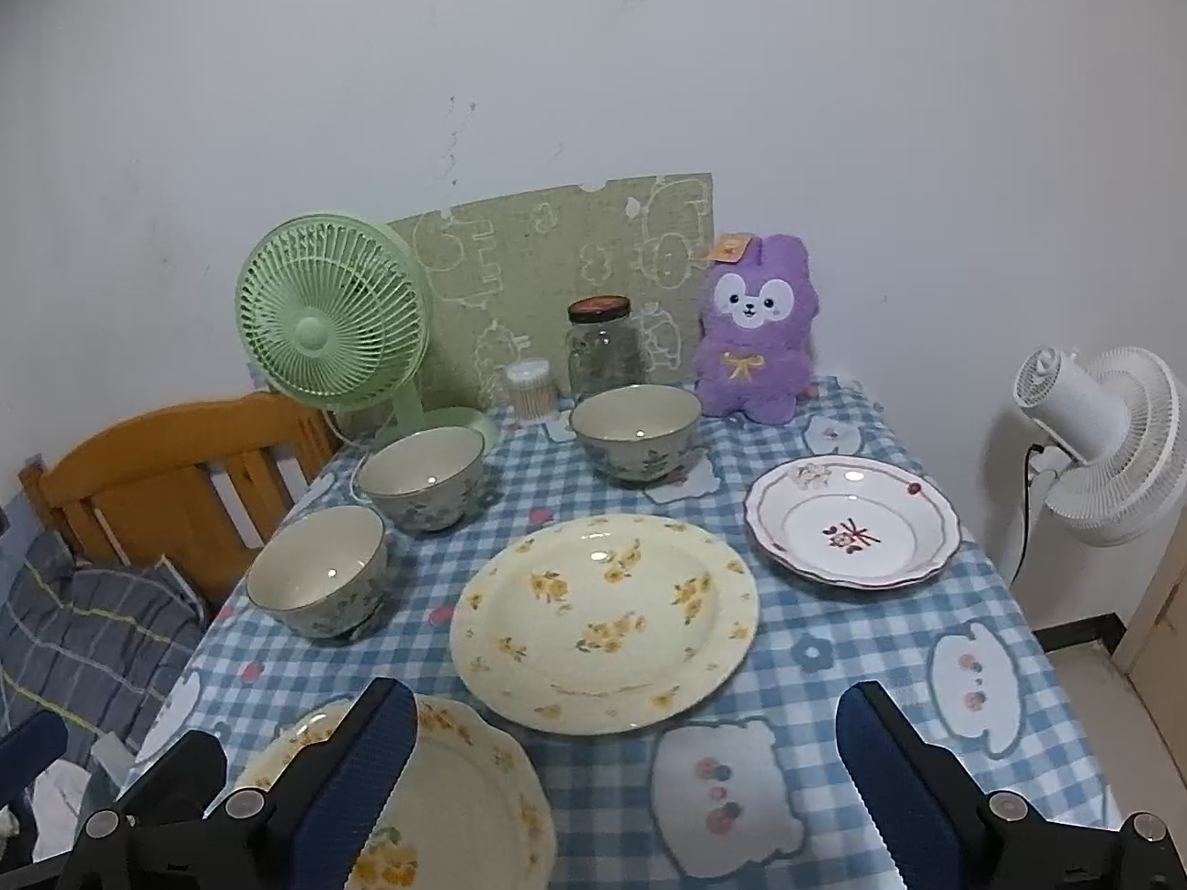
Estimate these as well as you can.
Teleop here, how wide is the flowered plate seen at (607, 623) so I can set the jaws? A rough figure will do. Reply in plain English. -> Probably around 20 cm.
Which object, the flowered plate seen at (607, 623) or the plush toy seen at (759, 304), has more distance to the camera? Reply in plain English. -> I think the plush toy.
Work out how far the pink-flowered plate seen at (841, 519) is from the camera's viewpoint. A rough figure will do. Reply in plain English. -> 46 cm or so.
